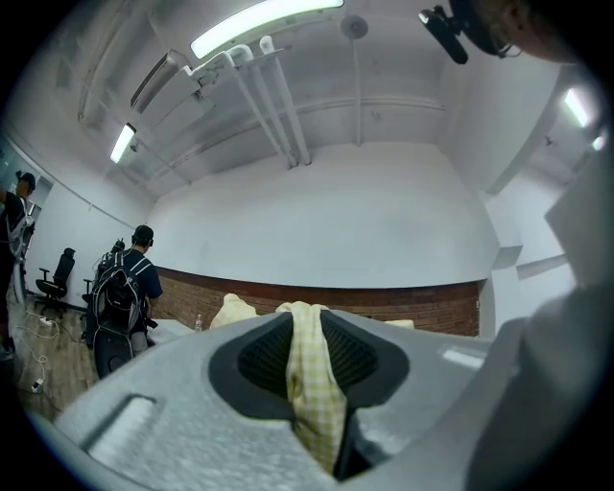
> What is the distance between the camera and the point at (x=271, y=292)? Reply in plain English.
The photo places the point at (x=271, y=292) at a depth of 1.30 meters.
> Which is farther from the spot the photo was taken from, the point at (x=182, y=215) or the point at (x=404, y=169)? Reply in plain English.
In this photo, of the point at (x=182, y=215) and the point at (x=404, y=169), the more distant one is the point at (x=182, y=215).
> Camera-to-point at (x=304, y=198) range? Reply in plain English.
The photo places the point at (x=304, y=198) at a depth of 1.43 meters.
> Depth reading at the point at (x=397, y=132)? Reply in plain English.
Measured from the camera, the point at (x=397, y=132) is 1.35 meters away.
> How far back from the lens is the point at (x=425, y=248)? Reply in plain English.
By my estimate, the point at (x=425, y=248) is 0.99 meters from the camera.
